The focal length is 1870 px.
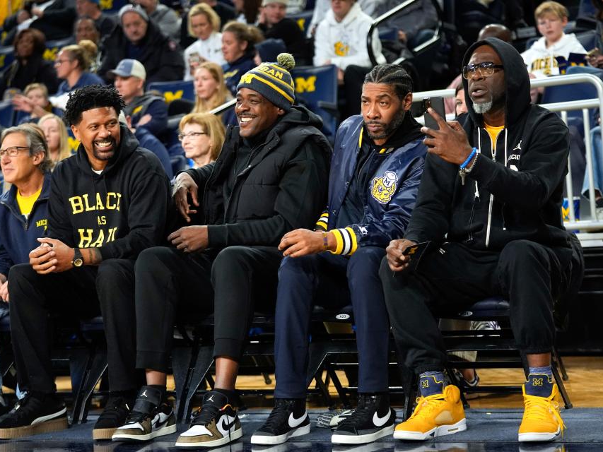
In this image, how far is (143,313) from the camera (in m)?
7.25

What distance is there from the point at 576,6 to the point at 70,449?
36.2 feet

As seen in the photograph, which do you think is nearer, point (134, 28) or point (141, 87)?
point (141, 87)

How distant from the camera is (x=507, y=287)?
21.2ft

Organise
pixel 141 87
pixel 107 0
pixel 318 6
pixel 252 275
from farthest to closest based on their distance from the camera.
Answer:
pixel 107 0, pixel 318 6, pixel 141 87, pixel 252 275

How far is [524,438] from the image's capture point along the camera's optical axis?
6032mm

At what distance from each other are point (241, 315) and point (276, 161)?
3.33 feet

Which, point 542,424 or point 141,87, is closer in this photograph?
point 542,424

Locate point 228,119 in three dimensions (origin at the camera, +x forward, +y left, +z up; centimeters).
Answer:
(1312, 51, 74)

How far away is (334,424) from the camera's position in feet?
23.2

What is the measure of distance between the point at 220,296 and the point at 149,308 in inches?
15.6

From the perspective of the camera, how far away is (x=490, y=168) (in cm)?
629

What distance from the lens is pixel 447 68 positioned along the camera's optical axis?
50.3 ft

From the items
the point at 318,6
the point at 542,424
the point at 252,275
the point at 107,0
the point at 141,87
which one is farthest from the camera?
the point at 107,0

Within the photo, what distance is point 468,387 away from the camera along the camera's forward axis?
7.38 m

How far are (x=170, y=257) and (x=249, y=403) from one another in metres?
1.85

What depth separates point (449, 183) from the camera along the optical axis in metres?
6.97

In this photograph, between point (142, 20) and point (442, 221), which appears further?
point (142, 20)

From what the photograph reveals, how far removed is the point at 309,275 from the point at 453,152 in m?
0.86

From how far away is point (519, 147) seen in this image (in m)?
6.80

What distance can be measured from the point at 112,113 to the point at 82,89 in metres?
0.22

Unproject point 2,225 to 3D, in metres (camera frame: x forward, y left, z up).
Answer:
(9.19, 1.47, 0.00)

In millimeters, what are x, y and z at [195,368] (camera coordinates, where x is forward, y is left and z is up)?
(7825, 443, -595)
